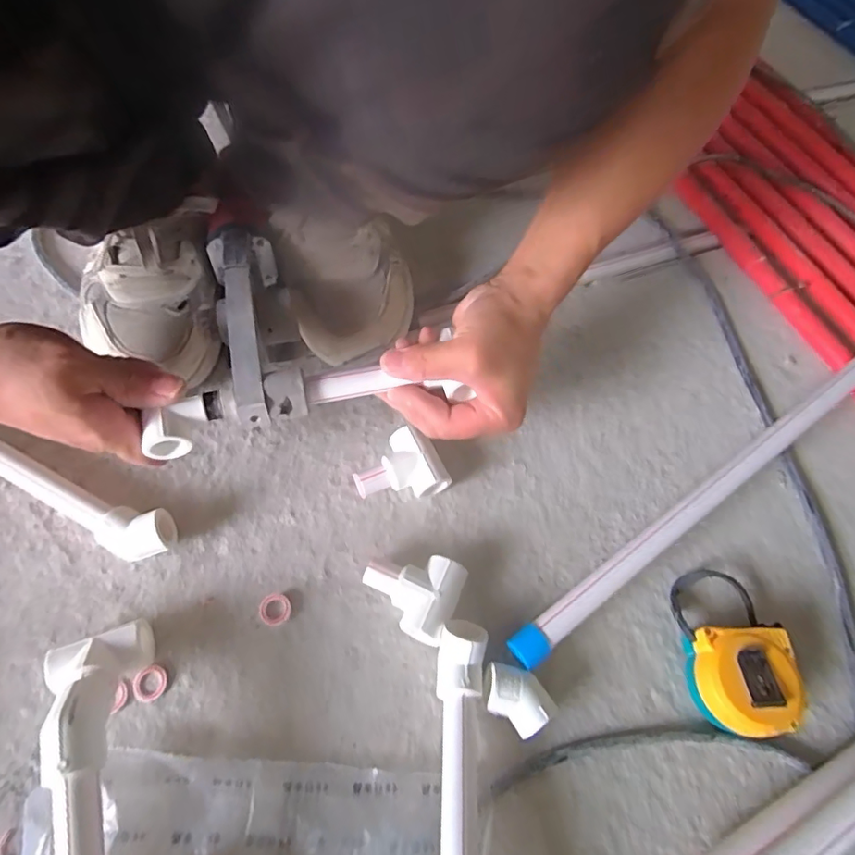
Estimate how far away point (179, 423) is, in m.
0.340
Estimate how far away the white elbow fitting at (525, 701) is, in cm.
34.4
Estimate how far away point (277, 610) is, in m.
0.368
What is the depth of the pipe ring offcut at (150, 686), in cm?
34.6
